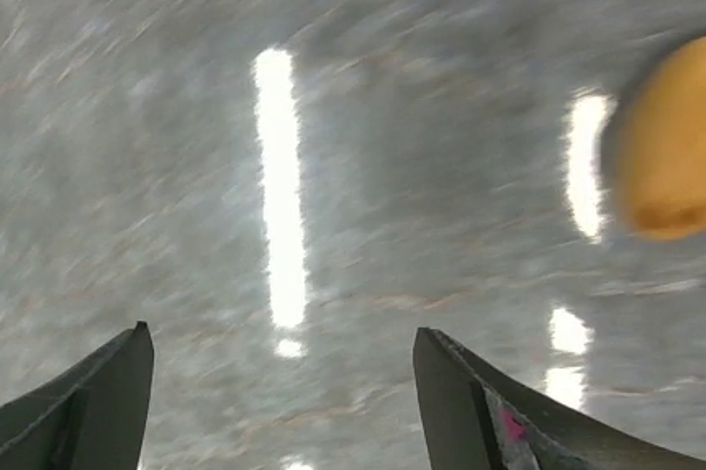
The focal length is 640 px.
**tcp to the spoon at column 695, row 151 along the approach axis, how far
Report lengths in mm.**
about 55 millimetres

**How far left or right of the fingertips is the spoon at column 695, row 151? Report lengths in mm.**
right 115 millimetres

